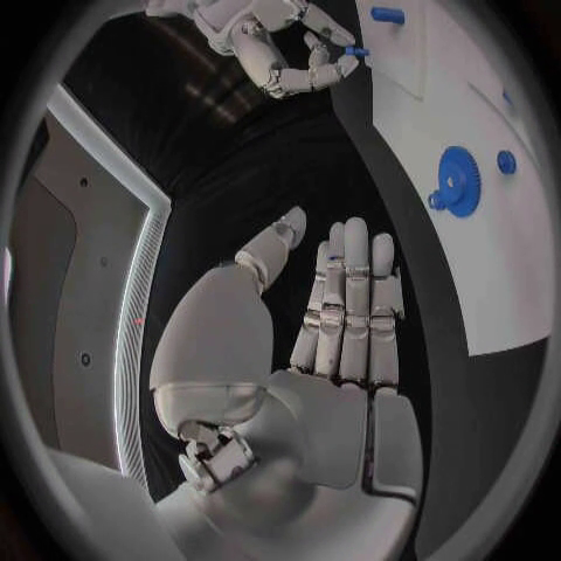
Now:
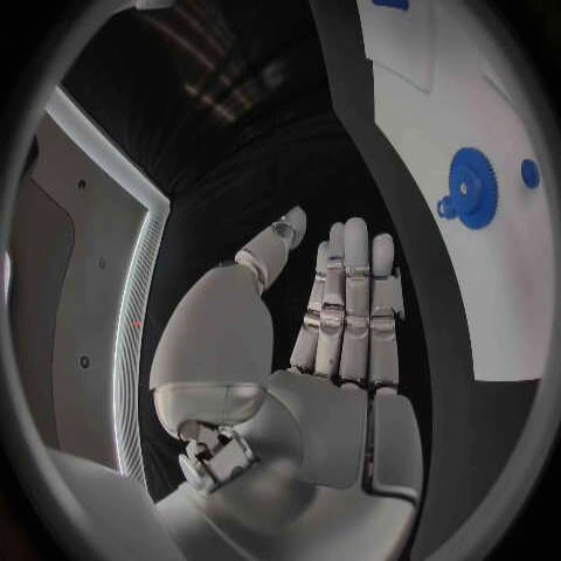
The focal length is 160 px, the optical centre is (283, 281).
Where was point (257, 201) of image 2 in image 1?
[258, 201]
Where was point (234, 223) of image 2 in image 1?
[235, 223]
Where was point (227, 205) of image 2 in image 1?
[228, 204]
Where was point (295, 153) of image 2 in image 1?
[295, 154]
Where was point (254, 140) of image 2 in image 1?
[255, 141]
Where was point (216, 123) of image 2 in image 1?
[218, 123]
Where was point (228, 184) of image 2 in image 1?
[229, 184]
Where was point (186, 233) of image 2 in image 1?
[187, 232]
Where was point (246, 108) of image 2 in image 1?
[246, 109]
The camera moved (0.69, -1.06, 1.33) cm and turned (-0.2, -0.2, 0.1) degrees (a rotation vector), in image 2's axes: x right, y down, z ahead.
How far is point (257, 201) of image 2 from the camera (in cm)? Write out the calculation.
Same point in image 1: (258, 201)
Lens distortion: too large to triangulate
Estimated depth ≈ 91.9 cm
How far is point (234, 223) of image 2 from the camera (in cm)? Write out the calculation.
Same point in image 1: (235, 223)
Lens distortion: too large to triangulate
Estimated depth ≈ 95.8 cm
